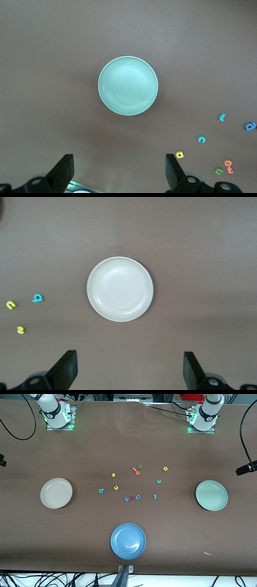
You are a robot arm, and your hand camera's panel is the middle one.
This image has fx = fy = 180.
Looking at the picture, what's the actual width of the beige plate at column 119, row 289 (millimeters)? 202 millimeters
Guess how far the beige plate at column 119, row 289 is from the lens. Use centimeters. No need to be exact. 56 centimeters
